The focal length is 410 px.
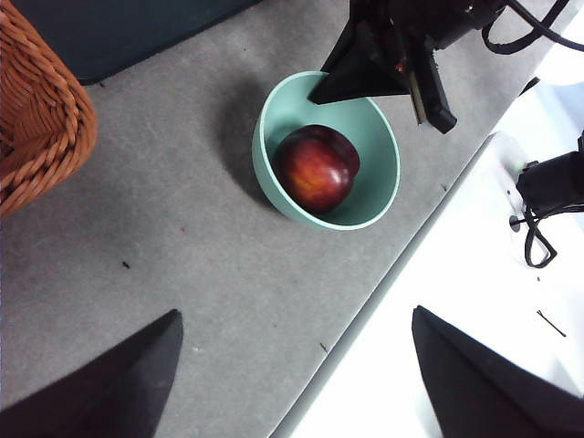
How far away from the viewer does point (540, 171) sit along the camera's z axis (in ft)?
1.579

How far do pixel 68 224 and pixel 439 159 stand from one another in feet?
1.154

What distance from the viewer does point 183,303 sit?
0.279 meters

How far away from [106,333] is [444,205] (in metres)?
0.334

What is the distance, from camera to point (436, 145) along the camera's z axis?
44.5 centimetres

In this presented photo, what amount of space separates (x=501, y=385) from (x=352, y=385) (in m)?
0.270

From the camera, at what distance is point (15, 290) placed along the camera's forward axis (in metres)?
0.233

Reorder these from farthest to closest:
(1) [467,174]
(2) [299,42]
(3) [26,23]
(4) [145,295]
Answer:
(1) [467,174] → (2) [299,42] → (4) [145,295] → (3) [26,23]

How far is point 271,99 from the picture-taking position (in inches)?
11.08

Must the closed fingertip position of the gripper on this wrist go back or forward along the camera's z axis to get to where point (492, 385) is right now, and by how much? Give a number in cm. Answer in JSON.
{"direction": "back", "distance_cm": 4.4}

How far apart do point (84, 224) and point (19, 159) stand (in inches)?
2.23

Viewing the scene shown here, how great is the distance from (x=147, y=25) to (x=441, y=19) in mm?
203

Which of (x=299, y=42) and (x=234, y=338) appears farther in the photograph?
(x=299, y=42)

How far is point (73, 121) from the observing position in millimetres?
210

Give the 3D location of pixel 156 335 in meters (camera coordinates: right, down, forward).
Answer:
(-0.035, 0.029, 0.104)

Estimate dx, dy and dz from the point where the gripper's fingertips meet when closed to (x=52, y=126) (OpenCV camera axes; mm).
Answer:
(-128, -78, 92)

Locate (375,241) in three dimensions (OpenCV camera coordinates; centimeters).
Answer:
(6.9, 2.0, 37.5)

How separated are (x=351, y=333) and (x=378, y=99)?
229 millimetres

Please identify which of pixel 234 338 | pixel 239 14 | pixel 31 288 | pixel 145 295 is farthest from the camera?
pixel 239 14

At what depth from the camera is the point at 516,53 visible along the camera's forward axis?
1.873 ft

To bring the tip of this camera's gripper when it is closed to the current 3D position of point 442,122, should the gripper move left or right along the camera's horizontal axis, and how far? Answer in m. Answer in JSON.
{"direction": "right", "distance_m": 0.082}

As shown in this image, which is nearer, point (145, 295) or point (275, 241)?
point (145, 295)

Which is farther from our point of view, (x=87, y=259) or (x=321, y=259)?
(x=321, y=259)

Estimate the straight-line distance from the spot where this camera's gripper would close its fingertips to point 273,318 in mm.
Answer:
192

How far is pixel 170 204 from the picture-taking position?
0.287m

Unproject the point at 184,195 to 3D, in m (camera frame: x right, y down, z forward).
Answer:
(-0.081, -0.017, 0.294)

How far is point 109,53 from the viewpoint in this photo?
0.283 m
